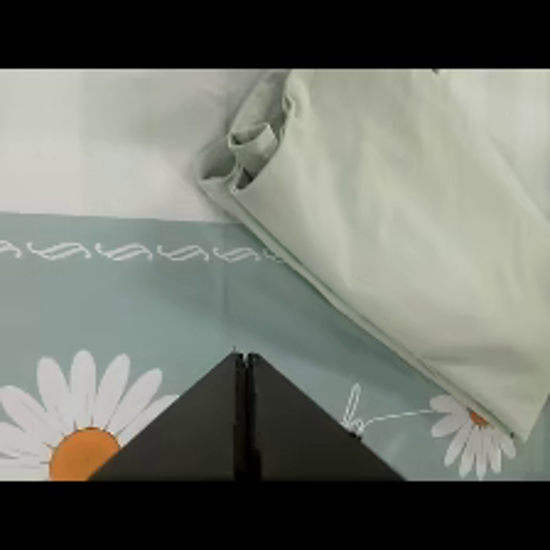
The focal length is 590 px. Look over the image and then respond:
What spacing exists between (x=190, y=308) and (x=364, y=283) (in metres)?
0.126

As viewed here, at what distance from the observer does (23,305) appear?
0.293m

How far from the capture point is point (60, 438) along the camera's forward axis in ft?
0.989

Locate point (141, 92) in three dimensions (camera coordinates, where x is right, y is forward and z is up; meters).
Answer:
(-0.063, 0.322, 0.105)

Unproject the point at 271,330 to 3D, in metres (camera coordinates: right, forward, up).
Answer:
(0.009, 0.366, -0.028)

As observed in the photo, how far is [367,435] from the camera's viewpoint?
0.404m

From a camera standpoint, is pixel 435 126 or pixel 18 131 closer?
pixel 18 131

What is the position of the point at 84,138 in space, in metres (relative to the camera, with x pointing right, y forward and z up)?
(-0.089, 0.307, 0.076)

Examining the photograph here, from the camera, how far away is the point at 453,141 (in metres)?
0.440

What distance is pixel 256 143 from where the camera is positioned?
1.175 feet

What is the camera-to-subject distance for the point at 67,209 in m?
0.304

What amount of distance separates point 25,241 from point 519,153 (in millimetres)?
385

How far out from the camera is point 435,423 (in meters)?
0.436

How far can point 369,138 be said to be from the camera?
0.401m

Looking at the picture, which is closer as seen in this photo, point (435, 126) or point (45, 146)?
point (45, 146)

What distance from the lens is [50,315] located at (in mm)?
299

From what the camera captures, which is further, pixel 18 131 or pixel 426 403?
pixel 426 403

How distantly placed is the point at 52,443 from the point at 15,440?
1.8cm

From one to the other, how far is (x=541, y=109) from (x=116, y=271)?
38.2 cm

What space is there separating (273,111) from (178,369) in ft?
0.548

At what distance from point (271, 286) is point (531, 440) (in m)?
0.284
